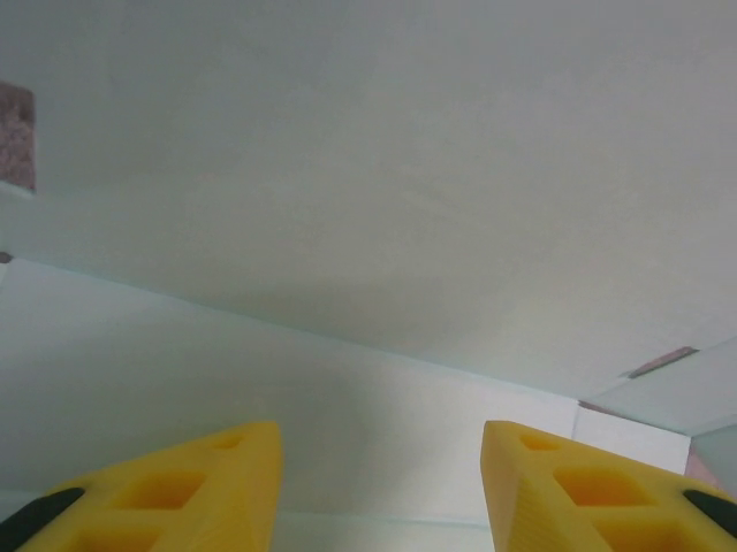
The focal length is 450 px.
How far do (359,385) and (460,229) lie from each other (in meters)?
0.051

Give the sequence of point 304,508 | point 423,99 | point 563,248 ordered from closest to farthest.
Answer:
point 423,99
point 563,248
point 304,508

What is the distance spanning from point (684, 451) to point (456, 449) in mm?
91

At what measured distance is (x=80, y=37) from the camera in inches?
2.05

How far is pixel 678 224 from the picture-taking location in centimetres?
7.2

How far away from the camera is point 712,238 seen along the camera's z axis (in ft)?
0.242

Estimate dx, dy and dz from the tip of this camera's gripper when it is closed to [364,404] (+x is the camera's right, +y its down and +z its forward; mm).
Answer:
(-4, -4, 17)

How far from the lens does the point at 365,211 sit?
0.240 feet

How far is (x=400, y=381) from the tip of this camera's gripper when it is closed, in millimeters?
23

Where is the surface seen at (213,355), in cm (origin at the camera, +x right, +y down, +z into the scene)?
(-3.5, 1.7, 9.8)

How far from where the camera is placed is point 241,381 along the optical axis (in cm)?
10.0

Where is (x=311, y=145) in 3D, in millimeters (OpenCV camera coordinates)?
(-9, -18, 63)

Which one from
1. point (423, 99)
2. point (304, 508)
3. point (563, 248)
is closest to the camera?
point (423, 99)

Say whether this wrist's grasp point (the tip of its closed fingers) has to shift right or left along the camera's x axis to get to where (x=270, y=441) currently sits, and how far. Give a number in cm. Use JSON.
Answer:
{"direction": "left", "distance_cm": 2.1}

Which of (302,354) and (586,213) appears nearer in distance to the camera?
(586,213)

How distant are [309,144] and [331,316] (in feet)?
0.153

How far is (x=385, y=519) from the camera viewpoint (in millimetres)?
110

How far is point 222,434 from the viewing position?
0.082m

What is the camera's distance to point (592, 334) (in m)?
0.104

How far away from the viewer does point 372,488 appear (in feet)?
0.357

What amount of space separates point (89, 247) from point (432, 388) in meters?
0.084

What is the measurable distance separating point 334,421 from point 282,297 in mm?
33

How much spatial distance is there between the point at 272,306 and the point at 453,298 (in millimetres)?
39

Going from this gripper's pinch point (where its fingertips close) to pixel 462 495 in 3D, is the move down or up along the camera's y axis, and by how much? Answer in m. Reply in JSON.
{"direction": "down", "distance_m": 0.022}

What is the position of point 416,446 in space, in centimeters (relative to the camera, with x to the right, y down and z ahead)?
(1.1, 4.3, 11.4)

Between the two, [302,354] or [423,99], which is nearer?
[423,99]

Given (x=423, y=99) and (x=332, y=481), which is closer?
(x=423, y=99)
